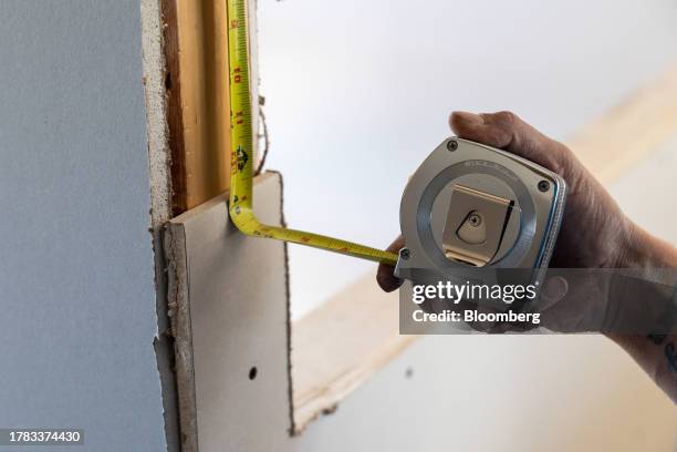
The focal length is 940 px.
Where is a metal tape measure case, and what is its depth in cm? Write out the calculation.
Location: (479, 213)
Edge pixels: (402, 226), (563, 197)
Span in pixels = √((563 - 402)² + (226 - 197)²) = 164 px
Physical span ≈ 7.5 cm
Distance = focal length × physical span / span in pixels = 940 × 7.5 / 164 = 43.0 cm
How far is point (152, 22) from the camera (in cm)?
40.2
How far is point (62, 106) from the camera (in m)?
0.410
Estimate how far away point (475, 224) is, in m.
0.427
